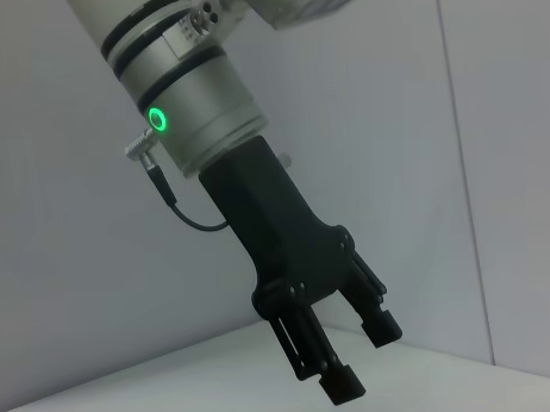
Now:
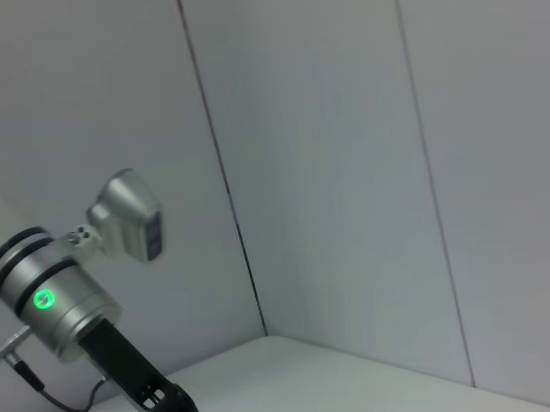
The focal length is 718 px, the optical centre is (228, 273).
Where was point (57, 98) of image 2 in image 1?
[73, 64]
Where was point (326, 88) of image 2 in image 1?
[353, 58]
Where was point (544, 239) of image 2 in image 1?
out of view
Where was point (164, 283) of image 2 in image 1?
[173, 260]
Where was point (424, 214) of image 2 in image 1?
[451, 186]
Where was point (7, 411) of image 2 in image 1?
[9, 381]
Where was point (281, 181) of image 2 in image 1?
[298, 157]
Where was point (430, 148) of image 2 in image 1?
[461, 115]
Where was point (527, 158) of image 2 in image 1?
out of view
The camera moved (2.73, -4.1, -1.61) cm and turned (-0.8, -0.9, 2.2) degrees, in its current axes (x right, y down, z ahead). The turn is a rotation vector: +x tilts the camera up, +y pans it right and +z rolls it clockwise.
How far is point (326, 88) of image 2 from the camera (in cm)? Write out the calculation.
Same point in image 1: (353, 58)
Lens distortion: small
Corrected for the turn = (353, 58) rotated by (0.8, 0.9, -2.2) degrees = (357, 42)
Disparity in y = 42 - 88 = -46 px
Pixels from centre = 42 - 273 = -231 px
Depth = (focal length · move down - pixels from centre · move ahead) / disparity = (718 · (-4.1) - (-231) · (-1.61)) / (-46) = (-2943.8 - 371.91) / (-46) = -3315.71 / (-46) = 72.1 cm
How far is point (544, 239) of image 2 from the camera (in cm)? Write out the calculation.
Same point in image 1: out of view, so can't triangulate
Depth ≈ 54.5 cm
